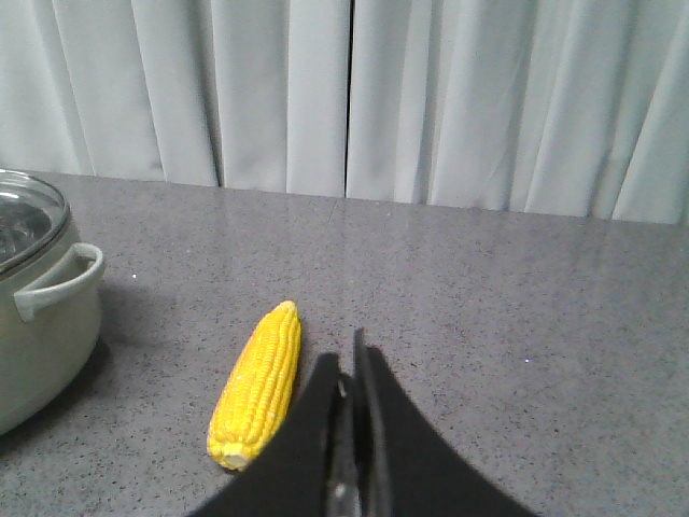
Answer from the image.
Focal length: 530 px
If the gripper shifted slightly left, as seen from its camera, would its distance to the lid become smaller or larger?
Smaller.
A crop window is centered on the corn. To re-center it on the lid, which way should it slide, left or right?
Left.
